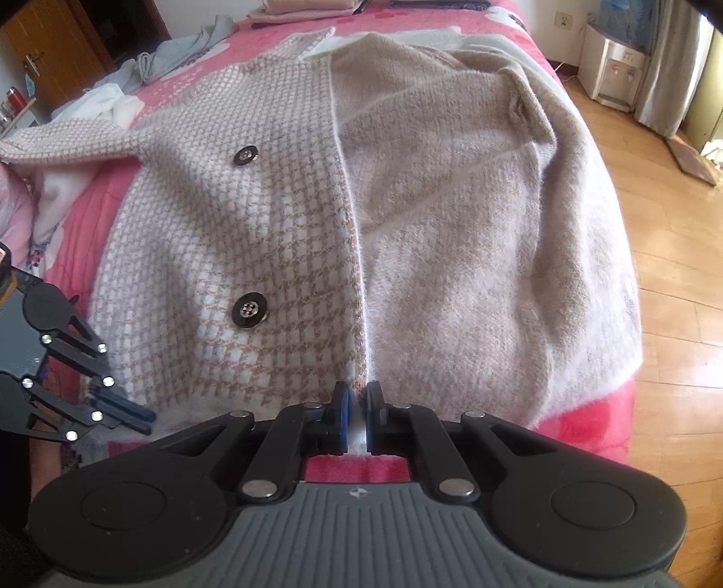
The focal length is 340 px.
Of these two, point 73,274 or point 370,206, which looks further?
point 73,274

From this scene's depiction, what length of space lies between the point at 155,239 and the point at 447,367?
0.961 ft

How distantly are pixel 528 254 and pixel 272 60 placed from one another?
0.50 meters

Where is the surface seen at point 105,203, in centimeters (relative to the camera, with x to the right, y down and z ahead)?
(-34.8, -14.8, 34.6)

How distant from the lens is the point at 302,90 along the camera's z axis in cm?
34.7

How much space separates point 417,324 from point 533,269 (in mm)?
81

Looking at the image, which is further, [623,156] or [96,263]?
[623,156]

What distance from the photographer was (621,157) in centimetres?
88.3

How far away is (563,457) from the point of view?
62 mm

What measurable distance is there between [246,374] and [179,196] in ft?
0.77

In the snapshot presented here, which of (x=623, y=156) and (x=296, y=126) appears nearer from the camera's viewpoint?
(x=296, y=126)

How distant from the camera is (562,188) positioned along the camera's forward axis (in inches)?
7.58

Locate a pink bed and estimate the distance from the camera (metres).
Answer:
(578, 425), 0.172 metres

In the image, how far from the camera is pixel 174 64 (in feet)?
1.89

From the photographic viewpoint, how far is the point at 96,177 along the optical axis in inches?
15.34

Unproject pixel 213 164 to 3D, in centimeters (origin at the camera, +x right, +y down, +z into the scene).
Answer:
(-15.3, -15.4, 30.5)

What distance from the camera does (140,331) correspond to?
0.25 metres

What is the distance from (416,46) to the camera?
34.4cm
